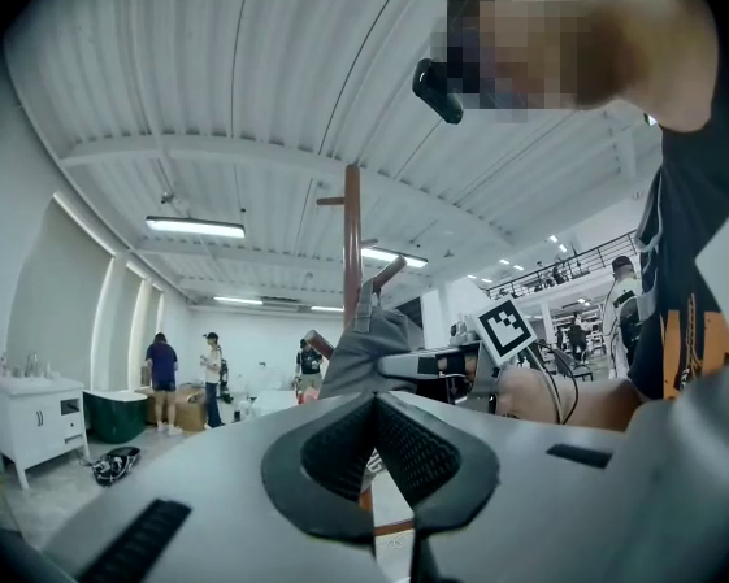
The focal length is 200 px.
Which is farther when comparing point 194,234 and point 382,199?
point 194,234

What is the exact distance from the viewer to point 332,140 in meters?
1.375

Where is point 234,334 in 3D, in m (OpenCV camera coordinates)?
(-3.459, 1.127, 4.653)

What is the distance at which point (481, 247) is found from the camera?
2997 millimetres

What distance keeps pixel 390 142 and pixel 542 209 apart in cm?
228.7

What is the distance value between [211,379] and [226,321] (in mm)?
2308

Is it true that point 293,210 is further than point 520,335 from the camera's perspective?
Yes

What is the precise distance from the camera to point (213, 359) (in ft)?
9.230

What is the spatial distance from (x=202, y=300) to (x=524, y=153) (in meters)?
6.765

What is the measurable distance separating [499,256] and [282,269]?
12.904 feet

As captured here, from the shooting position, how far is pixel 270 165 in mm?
1400

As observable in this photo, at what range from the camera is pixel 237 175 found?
1593 millimetres

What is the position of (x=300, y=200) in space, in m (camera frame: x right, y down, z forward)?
(-0.712, -1.011, 2.027)

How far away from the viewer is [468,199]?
1.998 metres

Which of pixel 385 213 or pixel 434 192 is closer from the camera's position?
pixel 434 192

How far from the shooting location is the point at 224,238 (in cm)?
255.9

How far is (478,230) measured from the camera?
230.9 centimetres

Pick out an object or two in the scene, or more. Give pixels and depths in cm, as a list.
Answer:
- cap [361,347]: 24.0 cm
